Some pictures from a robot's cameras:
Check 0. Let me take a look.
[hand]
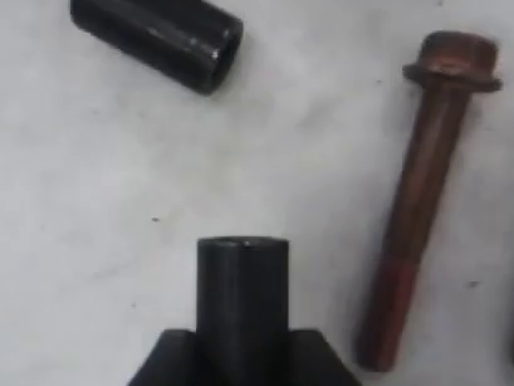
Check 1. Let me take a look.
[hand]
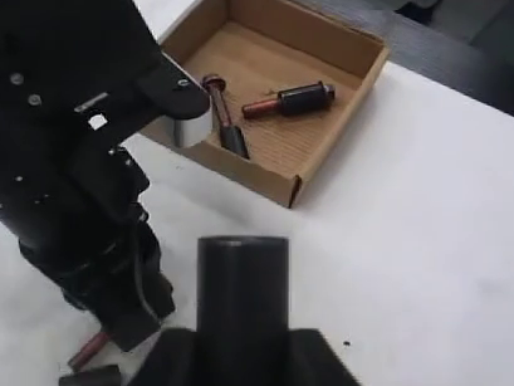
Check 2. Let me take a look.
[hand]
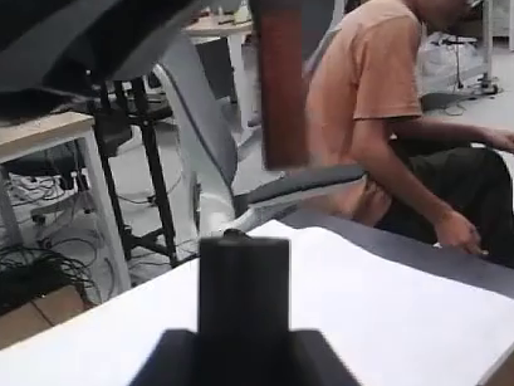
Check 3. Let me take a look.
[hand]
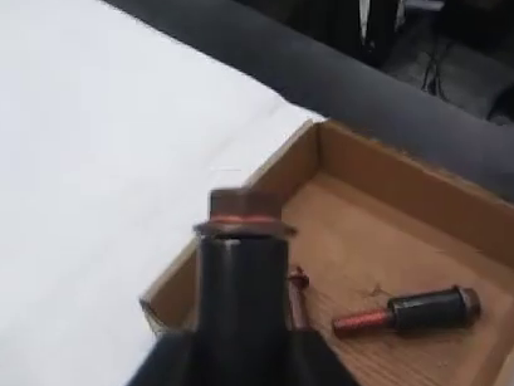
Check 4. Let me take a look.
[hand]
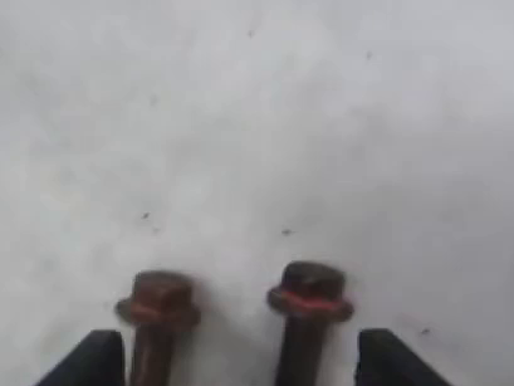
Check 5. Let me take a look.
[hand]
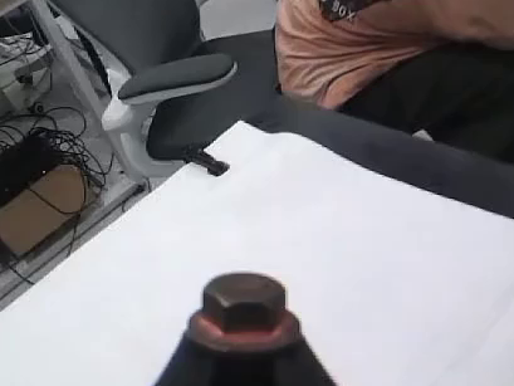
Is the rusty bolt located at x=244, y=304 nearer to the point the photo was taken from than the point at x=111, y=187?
yes

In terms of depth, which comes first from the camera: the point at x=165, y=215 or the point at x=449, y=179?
point at x=449, y=179

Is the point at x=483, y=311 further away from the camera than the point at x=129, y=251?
no

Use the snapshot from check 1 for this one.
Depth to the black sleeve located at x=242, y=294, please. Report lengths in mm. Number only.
113

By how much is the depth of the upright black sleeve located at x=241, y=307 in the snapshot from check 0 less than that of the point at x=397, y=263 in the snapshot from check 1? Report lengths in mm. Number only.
313

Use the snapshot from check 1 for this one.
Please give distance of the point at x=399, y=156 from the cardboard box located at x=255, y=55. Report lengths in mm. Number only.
148

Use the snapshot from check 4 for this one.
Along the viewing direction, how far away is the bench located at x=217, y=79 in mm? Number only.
152

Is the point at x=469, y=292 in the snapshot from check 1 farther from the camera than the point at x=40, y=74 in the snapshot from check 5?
no

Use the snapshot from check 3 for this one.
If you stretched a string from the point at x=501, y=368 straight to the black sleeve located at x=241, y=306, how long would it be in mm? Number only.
199

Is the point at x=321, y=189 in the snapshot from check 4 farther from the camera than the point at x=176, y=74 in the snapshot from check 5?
no

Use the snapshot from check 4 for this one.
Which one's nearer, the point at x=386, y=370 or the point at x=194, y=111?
point at x=386, y=370

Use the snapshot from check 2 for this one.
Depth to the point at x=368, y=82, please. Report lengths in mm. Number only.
1548

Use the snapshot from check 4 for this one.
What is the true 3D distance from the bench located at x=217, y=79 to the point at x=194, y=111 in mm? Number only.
10

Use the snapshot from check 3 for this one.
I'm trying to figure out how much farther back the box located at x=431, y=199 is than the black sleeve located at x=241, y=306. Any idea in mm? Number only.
238

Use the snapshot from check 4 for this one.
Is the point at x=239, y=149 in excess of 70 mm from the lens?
yes

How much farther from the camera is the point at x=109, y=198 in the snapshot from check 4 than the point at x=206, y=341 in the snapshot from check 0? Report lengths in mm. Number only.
41

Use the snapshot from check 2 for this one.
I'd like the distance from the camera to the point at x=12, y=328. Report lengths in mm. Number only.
1959

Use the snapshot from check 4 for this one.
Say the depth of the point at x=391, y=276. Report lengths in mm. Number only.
155

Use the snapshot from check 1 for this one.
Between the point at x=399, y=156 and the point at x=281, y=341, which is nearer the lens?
point at x=281, y=341

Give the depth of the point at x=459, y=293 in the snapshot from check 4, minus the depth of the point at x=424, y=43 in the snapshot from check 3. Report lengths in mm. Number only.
-1408

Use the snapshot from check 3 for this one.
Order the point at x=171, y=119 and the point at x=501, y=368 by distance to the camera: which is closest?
point at x=501, y=368

